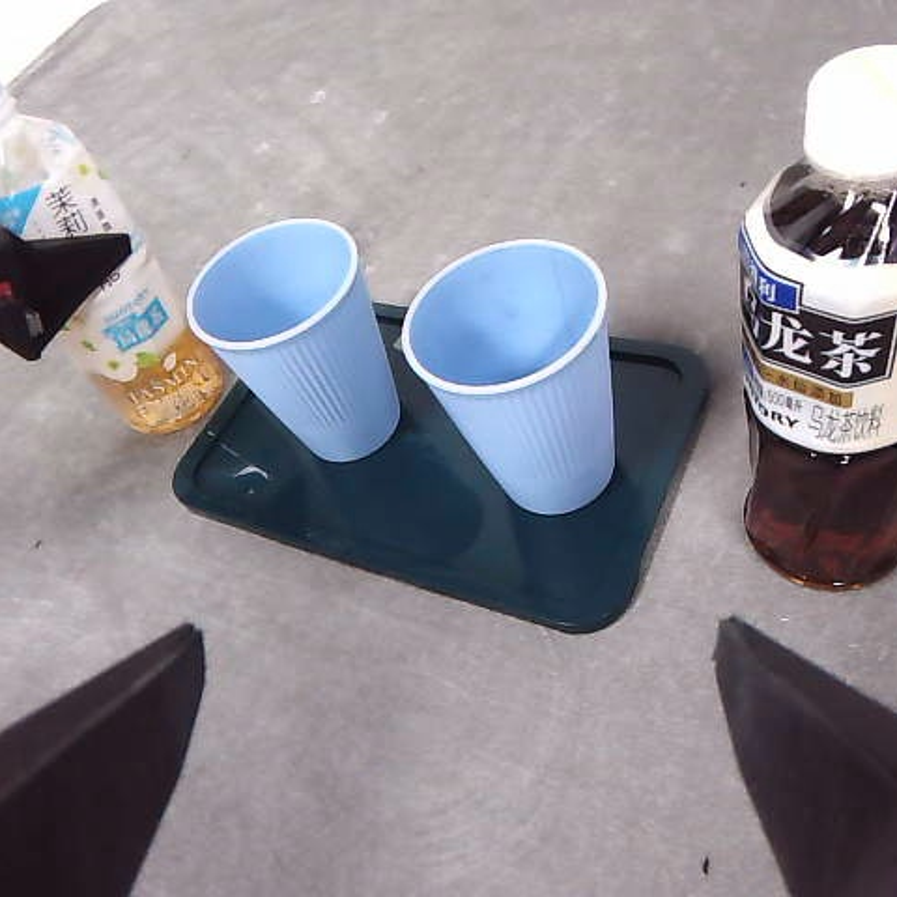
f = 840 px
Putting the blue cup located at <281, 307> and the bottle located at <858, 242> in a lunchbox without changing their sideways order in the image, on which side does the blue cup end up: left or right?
left

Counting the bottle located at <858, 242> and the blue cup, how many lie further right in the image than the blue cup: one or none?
one

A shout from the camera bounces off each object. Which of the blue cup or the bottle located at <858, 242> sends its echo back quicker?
the bottle

